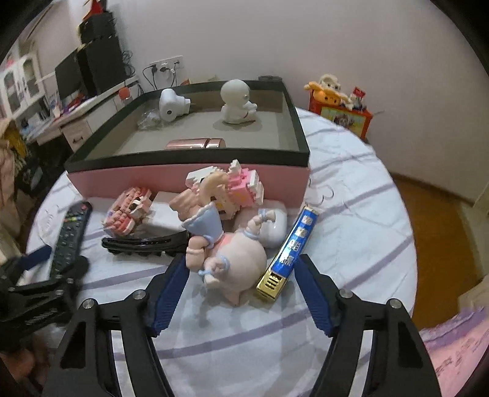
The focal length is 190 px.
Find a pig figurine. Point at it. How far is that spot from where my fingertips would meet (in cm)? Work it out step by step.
Where the fingertips would meet: pixel (242, 261), depth ≈ 12.9 cm
Pig figurine: pixel (229, 261), depth ≈ 10.5 cm
Ahead = object depth − fingertip depth = 10.5 − 12.9 = -2.4 cm
Right of the fingertips ≈ -0.7 cm
Down from the fingertips ≈ -0.7 cm
Distance = √(ahead² + right² + down²) = √((-2.4)² + (-0.7)² + (-0.7)²) = 2.6 cm
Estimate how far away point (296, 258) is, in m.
0.121
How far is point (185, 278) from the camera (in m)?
0.104
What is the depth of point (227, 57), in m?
0.817
